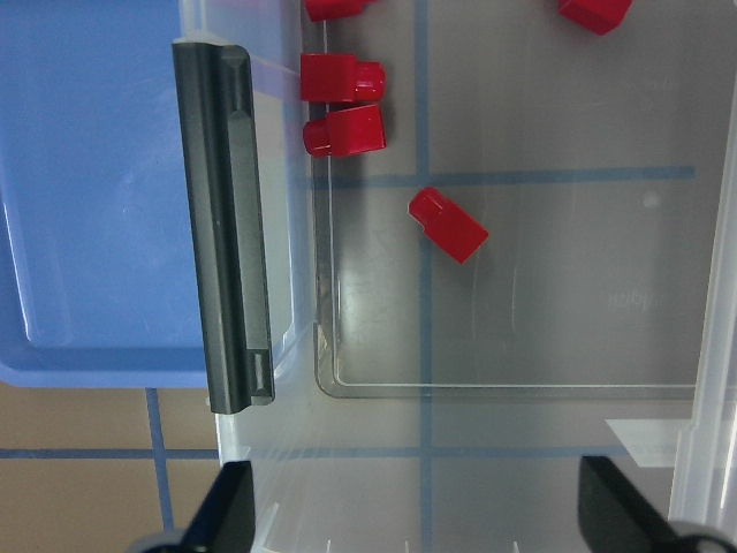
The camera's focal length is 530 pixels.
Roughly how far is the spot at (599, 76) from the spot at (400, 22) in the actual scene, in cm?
About 15.1 centimetres
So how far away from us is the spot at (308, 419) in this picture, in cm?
About 46.4 centimetres
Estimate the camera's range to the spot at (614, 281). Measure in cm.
About 42.7 centimetres
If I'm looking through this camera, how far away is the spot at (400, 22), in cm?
About 38.8 centimetres
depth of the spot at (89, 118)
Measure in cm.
About 41.3 centimetres
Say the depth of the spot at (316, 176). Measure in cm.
About 41.7 centimetres
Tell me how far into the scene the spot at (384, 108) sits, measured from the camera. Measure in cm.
About 40.2 centimetres
